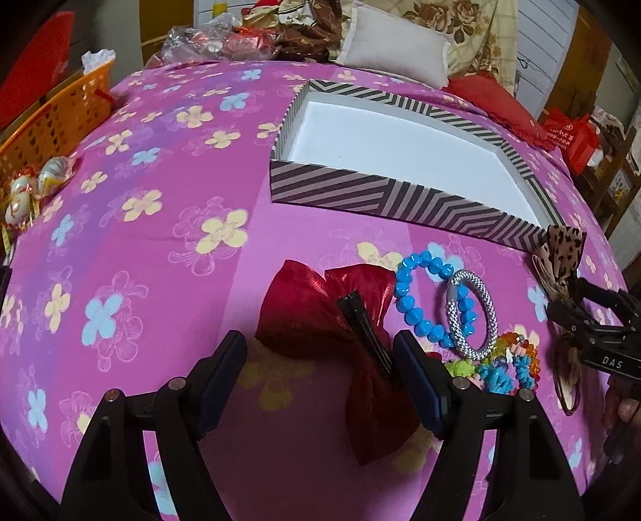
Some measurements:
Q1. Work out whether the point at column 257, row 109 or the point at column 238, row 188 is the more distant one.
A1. The point at column 257, row 109

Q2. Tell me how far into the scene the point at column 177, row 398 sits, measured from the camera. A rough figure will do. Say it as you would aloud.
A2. Six centimetres

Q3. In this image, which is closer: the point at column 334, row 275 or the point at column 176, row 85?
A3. The point at column 334, row 275

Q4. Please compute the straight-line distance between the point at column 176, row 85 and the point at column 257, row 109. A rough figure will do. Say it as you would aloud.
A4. Twenty-nine centimetres

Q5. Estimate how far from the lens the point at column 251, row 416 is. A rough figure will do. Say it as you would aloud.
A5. Ten centimetres

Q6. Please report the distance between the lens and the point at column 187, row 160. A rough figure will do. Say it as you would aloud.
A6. Twenty centimetres

